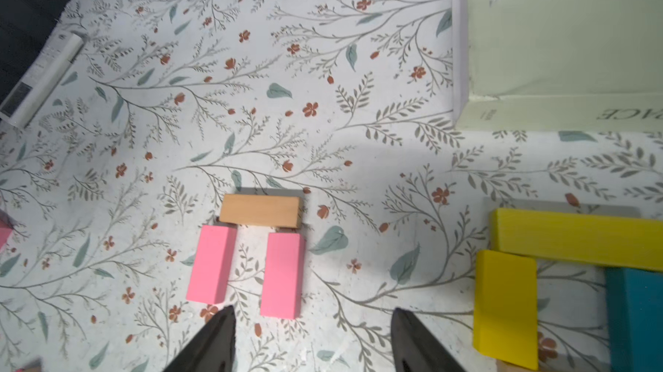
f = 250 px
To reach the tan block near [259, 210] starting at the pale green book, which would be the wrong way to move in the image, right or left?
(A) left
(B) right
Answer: (B)
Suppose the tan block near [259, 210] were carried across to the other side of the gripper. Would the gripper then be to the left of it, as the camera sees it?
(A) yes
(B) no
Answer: (A)
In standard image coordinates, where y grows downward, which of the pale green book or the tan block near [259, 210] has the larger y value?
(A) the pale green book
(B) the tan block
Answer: (B)
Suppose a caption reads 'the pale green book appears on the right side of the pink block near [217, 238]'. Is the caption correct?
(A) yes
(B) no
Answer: (A)
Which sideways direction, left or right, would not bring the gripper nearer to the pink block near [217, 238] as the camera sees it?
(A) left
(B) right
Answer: (B)
